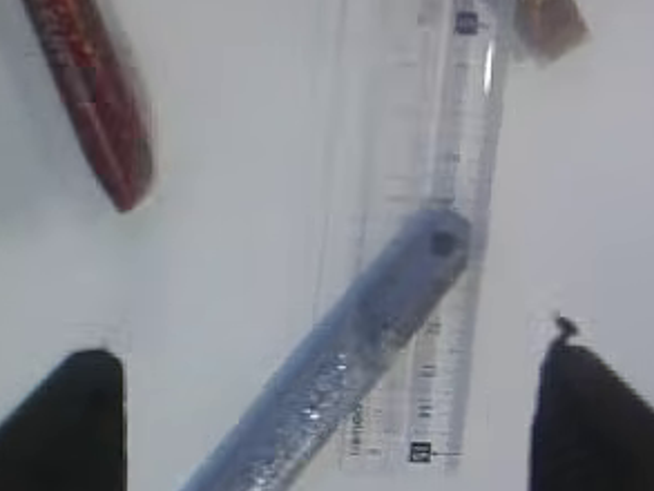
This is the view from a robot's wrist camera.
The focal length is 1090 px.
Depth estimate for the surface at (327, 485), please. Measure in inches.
About 10.9 inches.
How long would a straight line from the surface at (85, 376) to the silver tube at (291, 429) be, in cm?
It comes to 15.4 centimeters.
